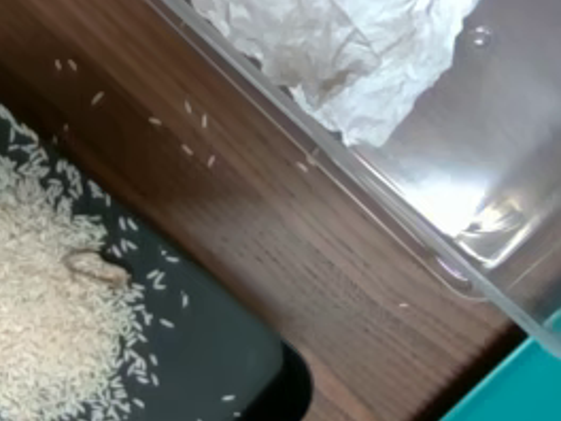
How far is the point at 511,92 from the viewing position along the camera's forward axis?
336 mm

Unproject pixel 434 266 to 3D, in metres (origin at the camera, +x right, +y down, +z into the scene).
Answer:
(0.078, 0.029, 0.350)

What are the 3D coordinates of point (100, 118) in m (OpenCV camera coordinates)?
(-0.084, -0.043, 0.327)

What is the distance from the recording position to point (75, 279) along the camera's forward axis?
1.094 feet

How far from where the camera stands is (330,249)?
344mm

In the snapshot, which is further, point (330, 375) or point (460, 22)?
point (330, 375)

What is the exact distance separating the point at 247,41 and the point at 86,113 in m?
0.104

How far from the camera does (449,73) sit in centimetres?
33.2

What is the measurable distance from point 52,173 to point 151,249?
0.193 feet

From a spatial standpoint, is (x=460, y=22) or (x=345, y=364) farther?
(x=345, y=364)

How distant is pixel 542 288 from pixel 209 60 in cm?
20.2

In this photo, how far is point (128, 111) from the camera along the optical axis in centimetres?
32.7

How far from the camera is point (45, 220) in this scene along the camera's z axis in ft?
1.079

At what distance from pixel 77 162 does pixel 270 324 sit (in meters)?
0.123

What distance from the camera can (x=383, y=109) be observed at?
311mm

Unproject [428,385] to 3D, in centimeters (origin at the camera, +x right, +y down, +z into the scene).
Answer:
(7.7, 9.2, 35.9)

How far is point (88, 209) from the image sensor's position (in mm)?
330

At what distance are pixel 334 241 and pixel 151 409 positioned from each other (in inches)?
4.94

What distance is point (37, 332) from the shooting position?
1.102ft

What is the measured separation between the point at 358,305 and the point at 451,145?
9.2 centimetres
